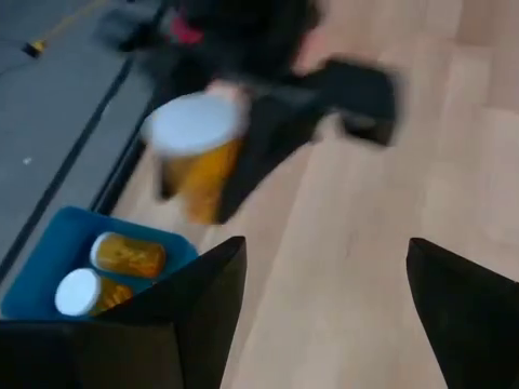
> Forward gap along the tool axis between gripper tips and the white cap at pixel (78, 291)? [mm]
189 millimeters
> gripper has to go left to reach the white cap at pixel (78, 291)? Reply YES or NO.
YES
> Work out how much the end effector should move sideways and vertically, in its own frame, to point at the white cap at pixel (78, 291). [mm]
220 millimeters left, then 145 millimeters down
